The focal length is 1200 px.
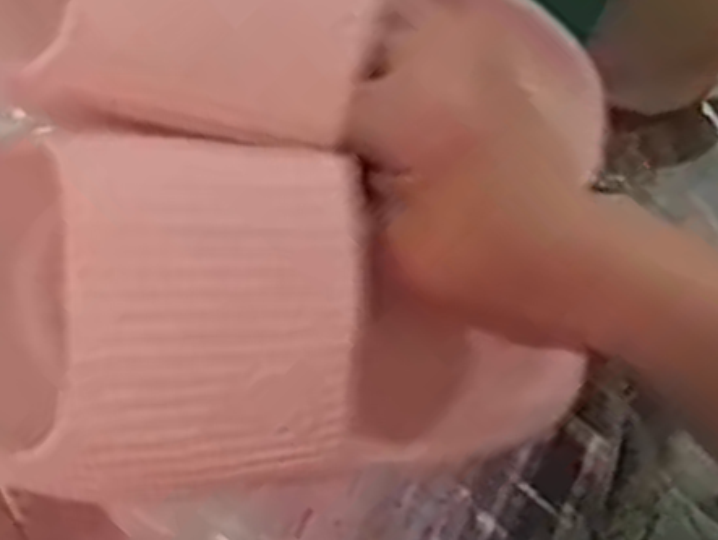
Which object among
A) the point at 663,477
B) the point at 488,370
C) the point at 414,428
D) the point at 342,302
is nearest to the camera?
the point at 342,302

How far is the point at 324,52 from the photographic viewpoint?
346mm

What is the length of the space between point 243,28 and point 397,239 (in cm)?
7.7

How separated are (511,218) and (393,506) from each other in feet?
0.627

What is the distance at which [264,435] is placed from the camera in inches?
13.53

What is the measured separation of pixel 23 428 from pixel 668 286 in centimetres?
21.4

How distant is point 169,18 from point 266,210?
0.219 feet

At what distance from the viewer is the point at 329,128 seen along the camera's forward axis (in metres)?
0.347

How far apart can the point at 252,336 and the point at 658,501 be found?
339 millimetres

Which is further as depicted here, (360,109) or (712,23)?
(712,23)

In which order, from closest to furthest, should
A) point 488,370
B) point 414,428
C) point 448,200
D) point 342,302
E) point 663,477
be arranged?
point 342,302 → point 448,200 → point 414,428 → point 488,370 → point 663,477

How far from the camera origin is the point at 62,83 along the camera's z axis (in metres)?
0.343

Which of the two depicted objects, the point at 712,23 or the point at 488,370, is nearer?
the point at 488,370

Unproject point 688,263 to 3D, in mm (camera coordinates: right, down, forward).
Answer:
(113, -2, 416)

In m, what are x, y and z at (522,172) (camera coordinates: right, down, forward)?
(0.052, -0.031, 0.382)

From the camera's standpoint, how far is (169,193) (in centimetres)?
32.6

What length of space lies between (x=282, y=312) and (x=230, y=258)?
0.067ft

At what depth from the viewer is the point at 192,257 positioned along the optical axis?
0.325 m

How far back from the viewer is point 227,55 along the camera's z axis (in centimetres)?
34.8

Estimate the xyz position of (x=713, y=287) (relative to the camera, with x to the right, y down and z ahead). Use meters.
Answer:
(0.122, 0.006, 0.414)

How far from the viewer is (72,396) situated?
320mm

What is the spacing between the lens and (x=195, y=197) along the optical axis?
327mm

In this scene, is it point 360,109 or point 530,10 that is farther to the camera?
point 530,10
